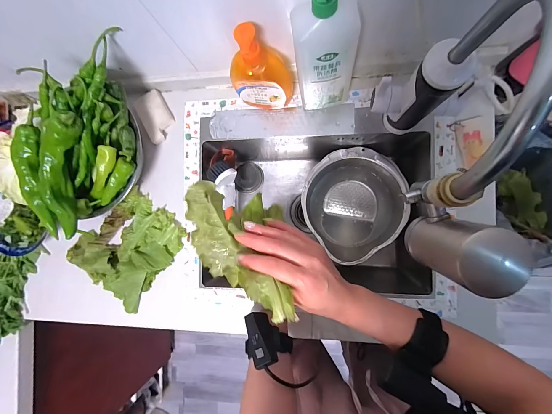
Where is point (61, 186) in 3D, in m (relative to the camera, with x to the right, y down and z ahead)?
(-0.377, -0.036, 0.480)

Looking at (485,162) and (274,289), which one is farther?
(274,289)

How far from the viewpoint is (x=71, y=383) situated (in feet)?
2.564

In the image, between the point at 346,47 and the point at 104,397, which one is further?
the point at 104,397

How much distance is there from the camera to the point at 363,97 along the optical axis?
52.2 centimetres

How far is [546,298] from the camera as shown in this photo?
1.145 meters

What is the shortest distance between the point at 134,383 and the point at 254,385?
0.986 metres

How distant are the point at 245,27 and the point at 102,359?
1.068 meters

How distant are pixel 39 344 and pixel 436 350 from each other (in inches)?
34.24

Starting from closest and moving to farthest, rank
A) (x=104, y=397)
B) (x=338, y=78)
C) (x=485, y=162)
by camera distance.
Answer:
(x=485, y=162) → (x=338, y=78) → (x=104, y=397)

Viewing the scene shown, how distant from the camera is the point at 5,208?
608 mm

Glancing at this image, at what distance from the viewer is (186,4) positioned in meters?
0.759

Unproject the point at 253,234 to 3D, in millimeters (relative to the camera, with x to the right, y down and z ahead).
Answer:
(-25, 32, 313)

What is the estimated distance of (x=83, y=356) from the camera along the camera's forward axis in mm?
825

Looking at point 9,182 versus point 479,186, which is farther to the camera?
point 9,182

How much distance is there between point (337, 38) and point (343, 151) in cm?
28.8

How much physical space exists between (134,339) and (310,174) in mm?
983

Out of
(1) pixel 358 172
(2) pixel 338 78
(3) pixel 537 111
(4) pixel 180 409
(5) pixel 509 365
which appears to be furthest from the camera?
(4) pixel 180 409

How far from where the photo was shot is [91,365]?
863 mm

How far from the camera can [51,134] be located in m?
0.424

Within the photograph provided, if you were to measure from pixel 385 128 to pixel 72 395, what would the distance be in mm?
1088

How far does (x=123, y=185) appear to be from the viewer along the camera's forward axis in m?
0.520

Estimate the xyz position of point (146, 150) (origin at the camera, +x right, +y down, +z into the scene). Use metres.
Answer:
(-0.280, -0.122, 0.588)
